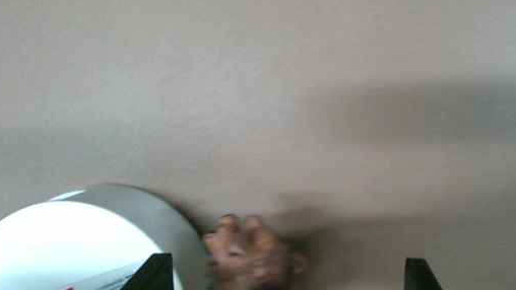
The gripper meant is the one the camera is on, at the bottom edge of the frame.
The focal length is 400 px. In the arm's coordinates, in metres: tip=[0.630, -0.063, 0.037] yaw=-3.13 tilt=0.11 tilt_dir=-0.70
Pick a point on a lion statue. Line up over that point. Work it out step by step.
Lion statue: pixel (251, 275)
Where the gripper would land: (289, 280)
Offset right in the image ≈ -0.010 m
Offset up in the image ≈ 0.011 m
Image right, in the arm's axes = (cos(yaw), sin(yaw)) = (cos(-3.13), sin(-3.13)) = (-1.000, -0.012)
Image up, in the arm's axes = (-sin(yaw), cos(yaw)) = (0.012, -1.000)
Move = offset right × image right + offset up × image up = -0.010 × (-1.000, -0.012) + 0.011 × (0.012, -1.000) = (0.010, -0.011) m
New position = tip + move = (0.630, -0.063) + (0.010, -0.011) = (0.640, -0.074) m
Distance to move = √(0.010² + (-0.011)²) = 0.015 m
Lined up already (within 0.02 m)? 0.015 < 0.02, so yes
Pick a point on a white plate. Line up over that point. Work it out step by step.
White plate: pixel (99, 260)
Where the gripper would land: (289, 280)
Offset right in the image ≈ -0.092 m
Offset up in the image ≈ 0.003 m
Image right, in the arm's axes = (cos(yaw), sin(yaw)) = (cos(-3.13), sin(-3.13)) = (-1.000, -0.012)
Image up, in the arm's axes = (-sin(yaw), cos(yaw)) = (0.012, -1.000)
Move = offset right × image right + offset up × image up = -0.092 × (-1.000, -0.012) + 0.003 × (0.012, -1.000) = (0.092, -0.002) m
New position = tip + move = (0.630, -0.063) + (0.092, -0.002) = (0.722, -0.065) m
Distance to move = √(0.092² + (-0.002)²) = 0.092 m
Lined up already (within 0.02 m)? 0.092 ≥ 0.02, so no
